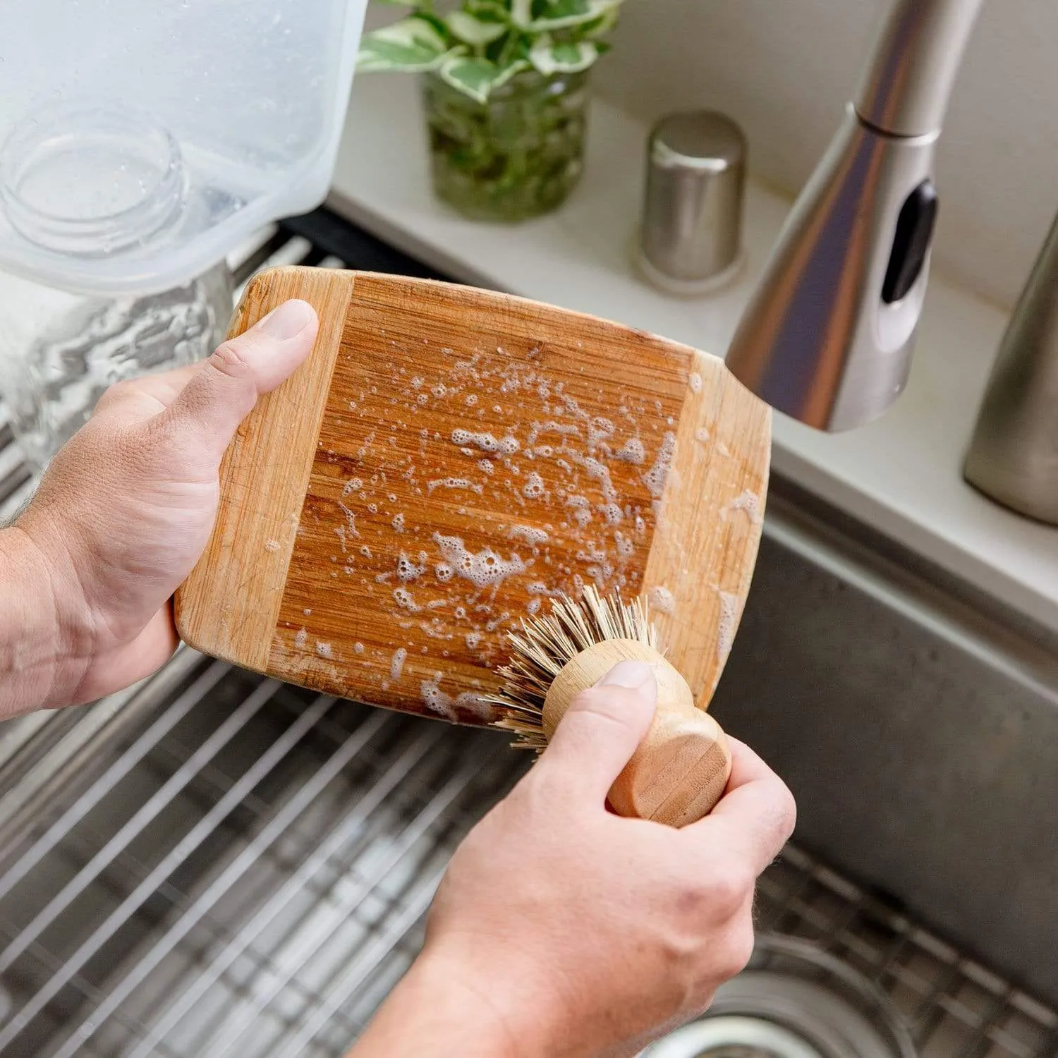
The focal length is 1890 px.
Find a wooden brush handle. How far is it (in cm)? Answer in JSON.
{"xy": [666, 745], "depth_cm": 57.6}
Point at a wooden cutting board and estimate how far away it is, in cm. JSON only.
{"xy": [472, 492], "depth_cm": 63.9}
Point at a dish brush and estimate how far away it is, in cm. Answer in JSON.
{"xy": [579, 666], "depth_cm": 60.0}
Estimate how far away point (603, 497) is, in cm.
64.0
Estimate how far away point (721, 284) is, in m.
0.779
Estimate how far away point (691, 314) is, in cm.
77.2
